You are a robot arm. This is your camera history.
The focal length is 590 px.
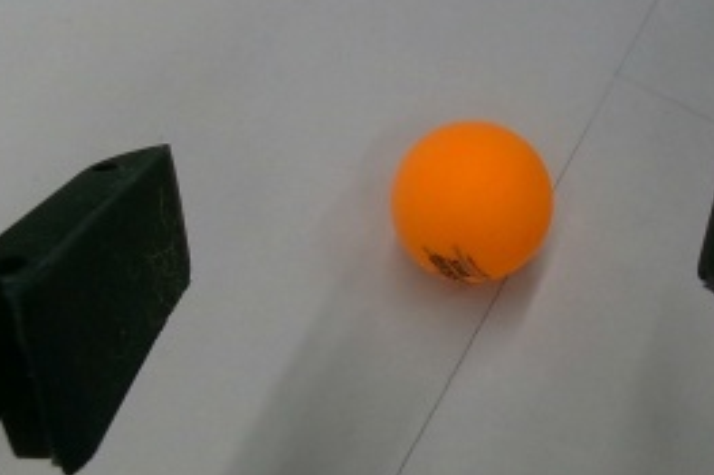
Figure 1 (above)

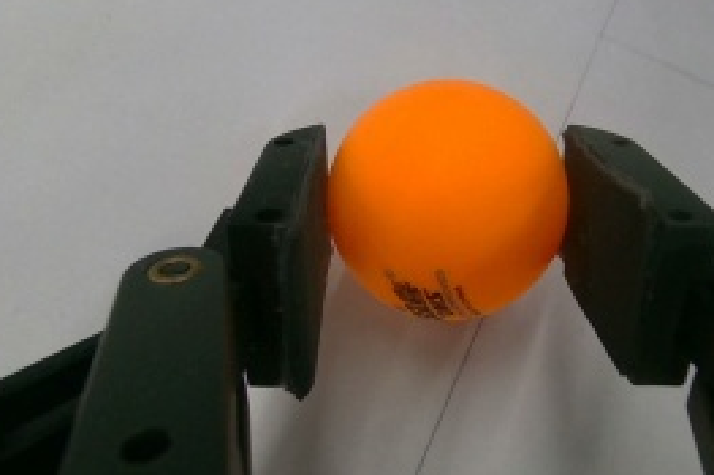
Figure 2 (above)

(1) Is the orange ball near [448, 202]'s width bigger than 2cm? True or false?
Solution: true
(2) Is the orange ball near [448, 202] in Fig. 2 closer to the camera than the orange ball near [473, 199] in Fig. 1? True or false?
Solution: true
